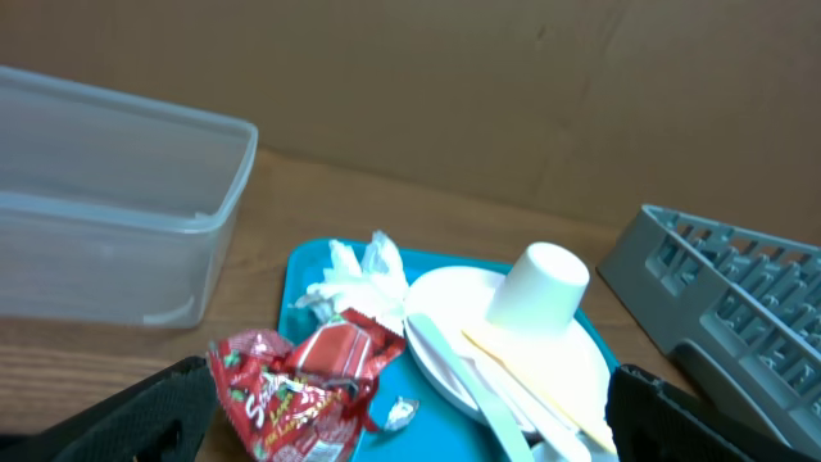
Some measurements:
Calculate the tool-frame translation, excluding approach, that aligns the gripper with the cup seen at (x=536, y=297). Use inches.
Shift 4.1 in right and 5.1 in down.

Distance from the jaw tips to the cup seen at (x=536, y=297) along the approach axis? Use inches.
Roughly 8.6 in ahead of the tips.

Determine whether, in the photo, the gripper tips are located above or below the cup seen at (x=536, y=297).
The gripper tips appear below the cup seen at (x=536, y=297) in the photo.

